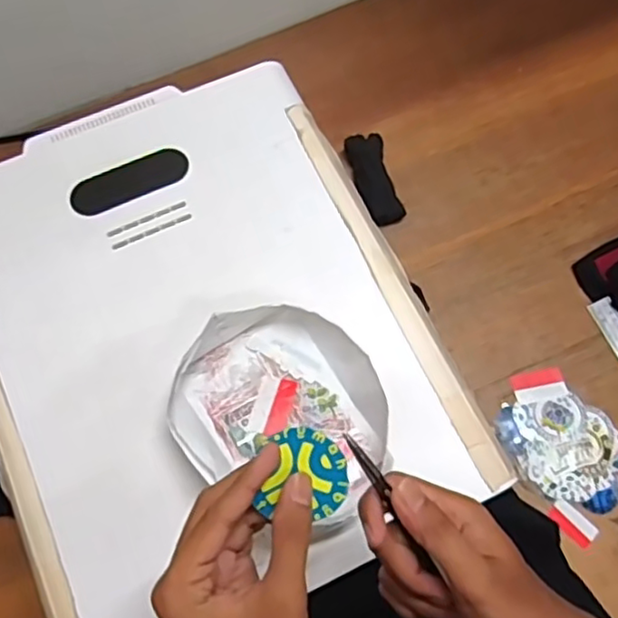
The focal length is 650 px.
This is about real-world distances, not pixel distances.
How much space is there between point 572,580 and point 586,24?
765mm

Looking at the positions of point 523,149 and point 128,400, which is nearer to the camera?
point 128,400

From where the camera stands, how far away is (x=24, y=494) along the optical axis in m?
0.559

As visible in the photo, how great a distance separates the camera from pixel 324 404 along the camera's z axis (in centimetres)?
57.1

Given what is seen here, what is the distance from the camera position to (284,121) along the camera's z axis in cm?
68.1

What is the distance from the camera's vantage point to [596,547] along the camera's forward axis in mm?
691

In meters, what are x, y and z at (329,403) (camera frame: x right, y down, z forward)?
(0.018, 0.083, 0.571)

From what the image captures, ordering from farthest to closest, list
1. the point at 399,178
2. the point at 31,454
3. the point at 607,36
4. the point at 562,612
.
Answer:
the point at 607,36 → the point at 399,178 → the point at 31,454 → the point at 562,612

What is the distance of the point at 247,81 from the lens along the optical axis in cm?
70.1

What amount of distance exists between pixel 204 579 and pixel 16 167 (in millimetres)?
500

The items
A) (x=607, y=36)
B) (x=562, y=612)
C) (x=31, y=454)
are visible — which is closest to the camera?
(x=562, y=612)

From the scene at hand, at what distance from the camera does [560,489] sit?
70.5 centimetres

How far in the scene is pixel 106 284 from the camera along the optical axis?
628mm

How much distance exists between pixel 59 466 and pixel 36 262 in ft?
0.648

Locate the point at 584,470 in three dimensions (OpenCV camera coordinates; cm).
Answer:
(30.3, 17.8, 71.8)

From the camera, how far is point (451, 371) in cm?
59.8

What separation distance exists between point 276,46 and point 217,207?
417 millimetres

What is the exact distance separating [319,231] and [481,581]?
14.70 inches

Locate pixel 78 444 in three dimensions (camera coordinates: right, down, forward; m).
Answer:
(-0.204, 0.120, 0.579)

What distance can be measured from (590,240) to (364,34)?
45.8cm

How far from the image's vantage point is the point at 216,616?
0.326 m

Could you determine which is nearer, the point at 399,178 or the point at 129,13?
the point at 399,178

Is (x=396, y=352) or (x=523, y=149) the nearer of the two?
(x=396, y=352)
